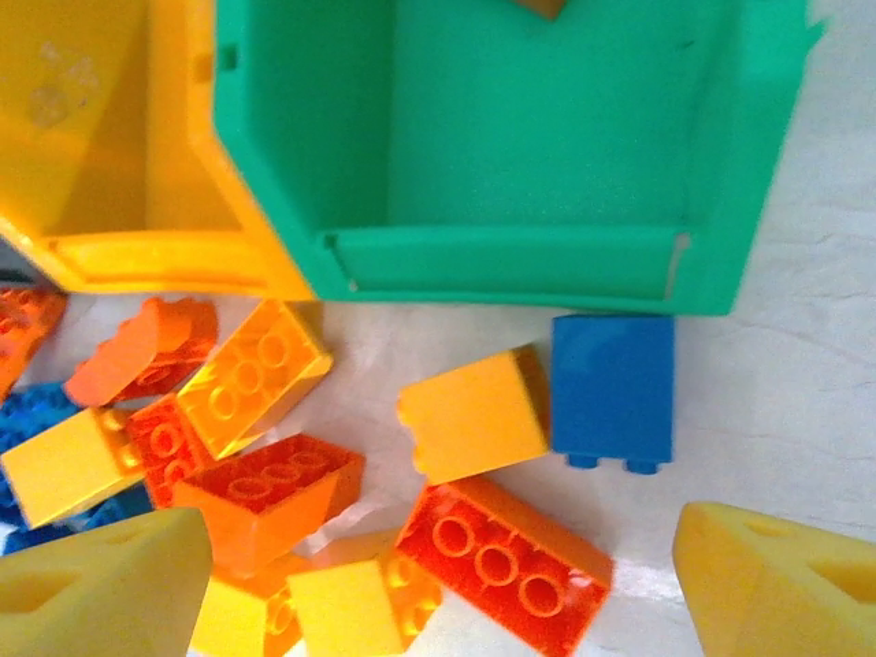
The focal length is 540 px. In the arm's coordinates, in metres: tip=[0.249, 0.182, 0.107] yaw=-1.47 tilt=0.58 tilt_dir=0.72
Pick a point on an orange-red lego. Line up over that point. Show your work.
Orange-red lego: at (507, 555)
Going straight down, the gripper lands at: (520, 451)
Error right in the image ≈ -0.007 m
Error up in the image ≈ -0.035 m
Image right, in the arm's axes = (cos(yaw), sin(yaw)) = (cos(-1.47), sin(-1.47)) = (0.101, -0.995)
Image up, in the arm's axes = (-sin(yaw), cos(yaw)) = (0.995, 0.101)
Move = error right * image right + error up * image up = -0.007 * (0.101, -0.995) + (-0.035) * (0.995, 0.101) = (-0.036, 0.003) m
Target = tip + move = (0.249, 0.182) + (-0.036, 0.003) = (0.213, 0.185) m
Distance to move = sqrt((-0.036)^2 + 0.003^2) = 0.036 m
Lined up before moving (within 0.02 m)? 0.036 >= 0.02, so no
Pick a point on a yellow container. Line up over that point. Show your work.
Yellow container: at (108, 136)
Going straight down, the gripper lands at: (520, 451)
Error right in the image ≈ -0.170 m
Error up in the image ≈ 0.118 m
Image right, in the arm's axes = (cos(yaw), sin(yaw)) = (cos(-1.47), sin(-1.47)) = (0.101, -0.995)
Image up, in the arm's axes = (-sin(yaw), cos(yaw)) = (0.995, 0.101)
Move = error right * image right + error up * image up = -0.170 * (0.101, -0.995) + 0.118 * (0.995, 0.101) = (0.100, 0.181) m
Target = tip + move = (0.249, 0.182) + (0.100, 0.181) = (0.349, 0.363) m
Distance to move = sqrt(0.100^2 + 0.181^2) = 0.207 m
Lined up before moving (within 0.02 m)? 0.207 >= 0.02, so no
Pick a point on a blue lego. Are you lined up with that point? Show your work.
Blue lego: at (612, 392)
Going straight down, the gripper lands at: (520, 451)
Error right in the image ≈ 0.026 m
Error up in the image ≈ 0.017 m
Image right, in the arm's axes = (cos(yaw), sin(yaw)) = (cos(-1.47), sin(-1.47)) = (0.101, -0.995)
Image up, in the arm's axes = (-sin(yaw), cos(yaw)) = (0.995, 0.101)
Move = error right * image right + error up * image up = 0.026 * (0.101, -0.995) + 0.017 * (0.995, 0.101) = (0.020, -0.024) m
Target = tip + move = (0.249, 0.182) + (0.020, -0.024) = (0.269, 0.158) m
Distance to move = sqrt(0.020^2 + (-0.024)^2) = 0.031 m
Lined up (within 0.02 m)? 0.031 >= 0.02, so no
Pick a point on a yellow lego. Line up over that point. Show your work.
Yellow lego: at (472, 412)
Going straight down, the gripper lands at: (520, 451)
Error right in the image ≈ -0.014 m
Error up in the image ≈ 0.010 m
Image right, in the arm's axes = (cos(yaw), sin(yaw)) = (cos(-1.47), sin(-1.47)) = (0.101, -0.995)
Image up, in the arm's axes = (-sin(yaw), cos(yaw)) = (0.995, 0.101)
Move = error right * image right + error up * image up = -0.014 * (0.101, -0.995) + 0.010 * (0.995, 0.101) = (0.009, 0.015) m
Target = tip + move = (0.249, 0.182) + (0.009, 0.015) = (0.258, 0.197) m
Distance to move = sqrt(0.009^2 + 0.015^2) = 0.017 m
Lined up before moving (within 0.02 m)? 0.017 < 0.02, so yes
